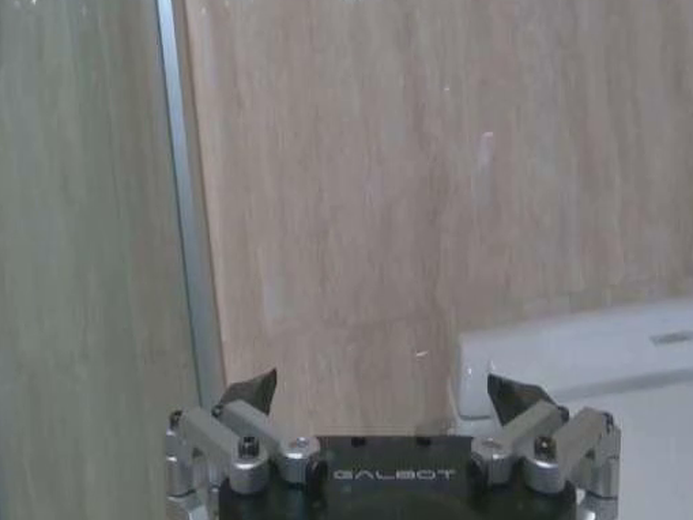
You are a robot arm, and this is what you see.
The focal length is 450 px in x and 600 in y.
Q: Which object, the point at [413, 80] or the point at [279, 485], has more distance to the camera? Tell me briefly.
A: Probably the point at [413, 80].
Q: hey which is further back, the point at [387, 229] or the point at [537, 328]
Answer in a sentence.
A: I'd go with the point at [387, 229].
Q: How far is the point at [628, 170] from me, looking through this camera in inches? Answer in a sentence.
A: It's roughly 25.5 in from the lens.
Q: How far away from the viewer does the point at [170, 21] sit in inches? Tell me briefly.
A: About 25.0 in.
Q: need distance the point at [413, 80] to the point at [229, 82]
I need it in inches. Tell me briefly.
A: Straight line: 11.8 in.
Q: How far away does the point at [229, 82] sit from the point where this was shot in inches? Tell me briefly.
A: Approximately 28.6 in.
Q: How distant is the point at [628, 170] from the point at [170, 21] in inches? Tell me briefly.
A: Roughly 27.6 in.
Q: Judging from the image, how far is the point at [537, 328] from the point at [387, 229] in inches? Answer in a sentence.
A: That's roughly 10.1 in.
